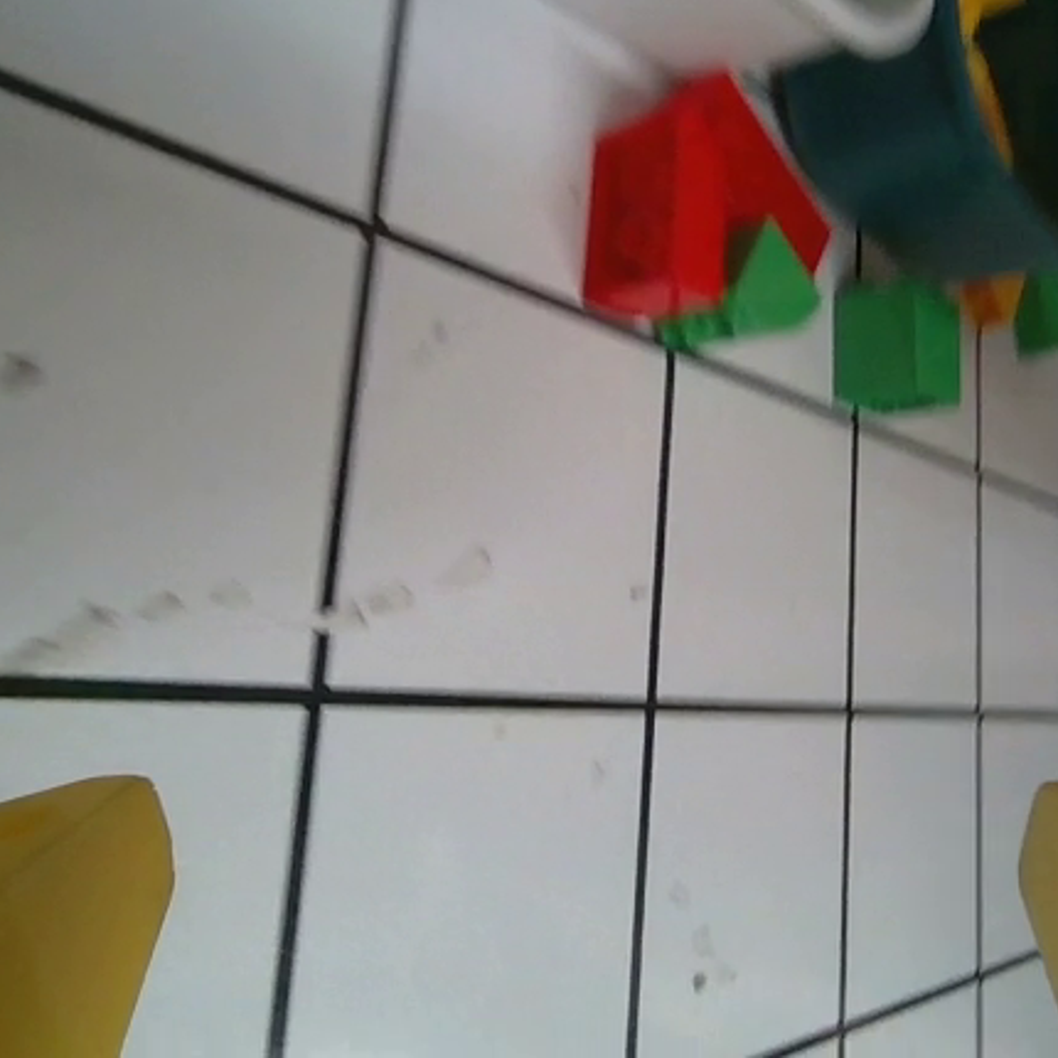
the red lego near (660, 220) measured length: 53 millimeters
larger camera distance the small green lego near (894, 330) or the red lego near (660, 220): The small green lego
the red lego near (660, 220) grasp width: 35 millimeters
